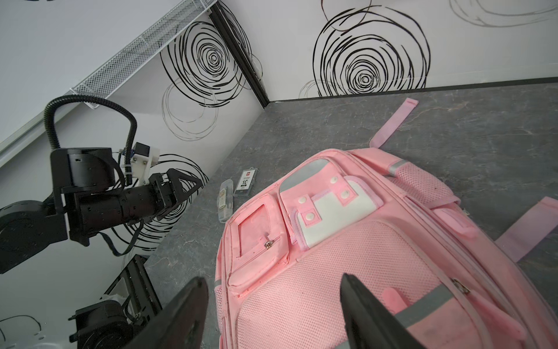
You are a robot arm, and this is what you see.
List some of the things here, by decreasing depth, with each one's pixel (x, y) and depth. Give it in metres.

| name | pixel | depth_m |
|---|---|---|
| clear plastic case | [224, 201] | 0.551 |
| pink backpack | [371, 215] | 0.247 |

